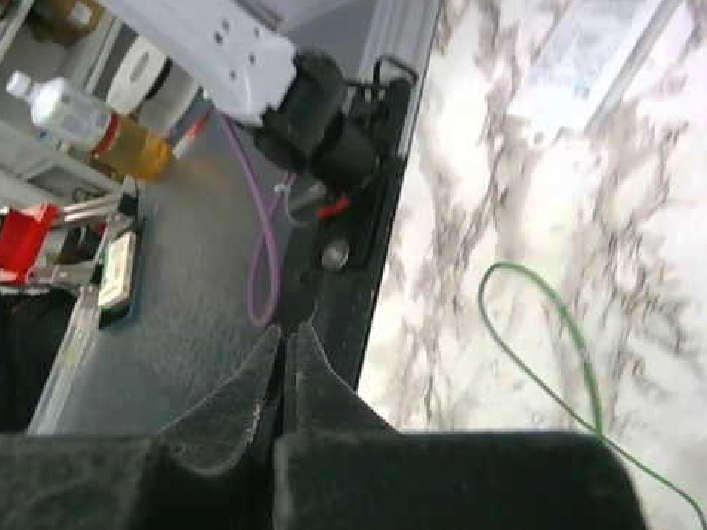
- Please tell me the depth of the paper label at (616, 5) as seen from the camera. I need it in cm. Just the number.
= 44.0
- Out of the point at (113, 136) and the point at (261, 240), which is closer in?
= point at (261, 240)
- Camera-to-point at (27, 487) range? I need it in cm. Just the number.
= 3.1
